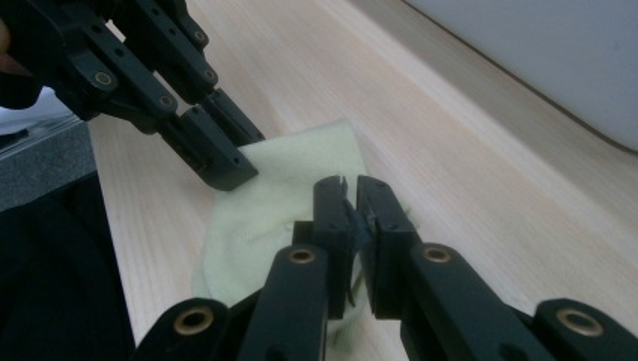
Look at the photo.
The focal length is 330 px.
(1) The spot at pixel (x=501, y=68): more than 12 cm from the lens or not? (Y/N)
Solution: Y
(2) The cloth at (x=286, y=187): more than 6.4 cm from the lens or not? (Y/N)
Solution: Y
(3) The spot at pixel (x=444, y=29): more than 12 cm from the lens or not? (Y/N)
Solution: Y
